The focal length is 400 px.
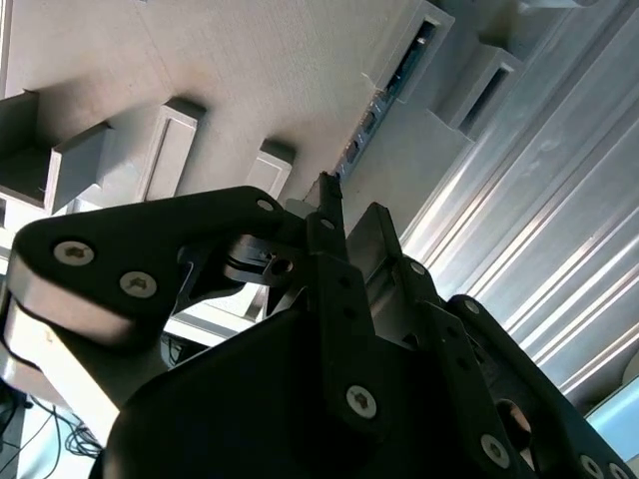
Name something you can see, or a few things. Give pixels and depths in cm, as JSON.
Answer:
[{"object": "ram", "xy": [388, 95], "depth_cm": 16.7}]

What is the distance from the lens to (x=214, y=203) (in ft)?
0.344

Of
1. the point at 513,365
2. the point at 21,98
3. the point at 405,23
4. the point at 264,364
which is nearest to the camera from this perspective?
the point at 264,364

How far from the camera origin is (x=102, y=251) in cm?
7.5

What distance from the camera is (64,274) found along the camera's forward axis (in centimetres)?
6.7

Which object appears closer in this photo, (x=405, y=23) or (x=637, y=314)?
(x=405, y=23)

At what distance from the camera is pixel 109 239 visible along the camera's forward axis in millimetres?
79

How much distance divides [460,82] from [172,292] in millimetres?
154

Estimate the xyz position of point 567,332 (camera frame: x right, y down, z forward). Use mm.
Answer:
(170, 66, 268)

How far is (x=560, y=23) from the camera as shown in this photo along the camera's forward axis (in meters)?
0.171

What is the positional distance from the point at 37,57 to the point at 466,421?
0.219 meters

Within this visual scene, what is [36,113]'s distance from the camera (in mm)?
189

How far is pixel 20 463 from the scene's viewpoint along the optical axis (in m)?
1.658

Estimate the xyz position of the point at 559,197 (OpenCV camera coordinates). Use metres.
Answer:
(0.133, -0.022, 0.215)

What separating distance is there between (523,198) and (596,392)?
189 mm

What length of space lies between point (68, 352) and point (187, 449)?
3.0 centimetres

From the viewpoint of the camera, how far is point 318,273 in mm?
93

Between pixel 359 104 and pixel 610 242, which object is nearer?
pixel 359 104
